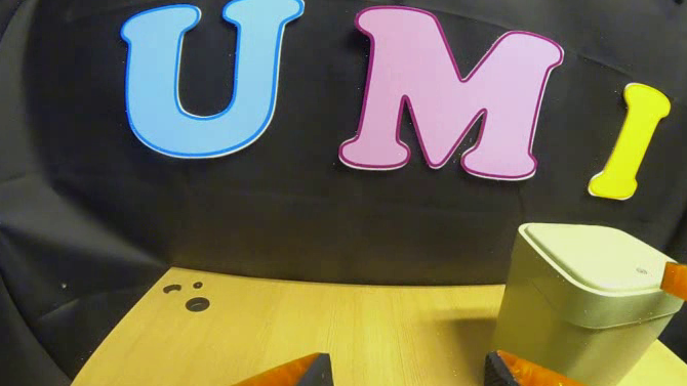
| distance between the surface at 643,343 and the surface at 395,25 | 60.4 cm |
| depth of the surface at 172,366 | 40.5 cm |
| depth offset the surface at 493,34 relative to the surface at 643,343 | 21.7 cm |
| camera depth of the surface at 395,25 | 43.6 cm |
| the surface at 433,151 depth estimate | 51.6 cm |
| the surface at 178,133 distance from lens | 48.8 cm |
| distance from camera to the surface at 164,115 | 47.4 cm |
